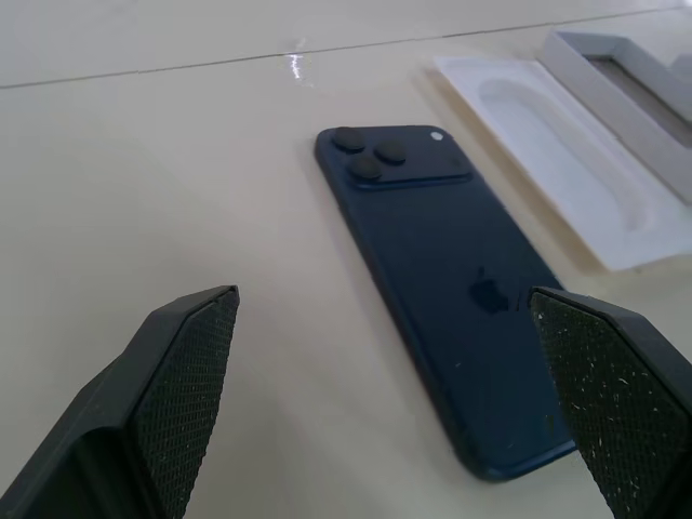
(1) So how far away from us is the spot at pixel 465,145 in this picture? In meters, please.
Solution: In this image, the depth of the spot at pixel 465,145 is roughly 0.254 metres.
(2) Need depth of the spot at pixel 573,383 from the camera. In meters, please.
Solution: As far as I can tell, the spot at pixel 573,383 is 0.084 metres from the camera.
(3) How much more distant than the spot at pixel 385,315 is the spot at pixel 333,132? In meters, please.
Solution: Along the optical axis, the spot at pixel 333,132 is offset behind the spot at pixel 385,315 by 0.051 metres.
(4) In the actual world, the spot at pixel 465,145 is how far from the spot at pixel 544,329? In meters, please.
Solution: The spot at pixel 465,145 and the spot at pixel 544,329 are 0.180 metres apart.
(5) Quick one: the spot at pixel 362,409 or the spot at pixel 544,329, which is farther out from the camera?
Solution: Comparing how far the spot at pixel 544,329 and the spot at pixel 362,409 are from the camera, the farther is the spot at pixel 362,409.
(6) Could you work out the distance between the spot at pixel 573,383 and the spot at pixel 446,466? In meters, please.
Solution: distance from the spot at pixel 573,383 to the spot at pixel 446,466 is roughly 0.068 metres
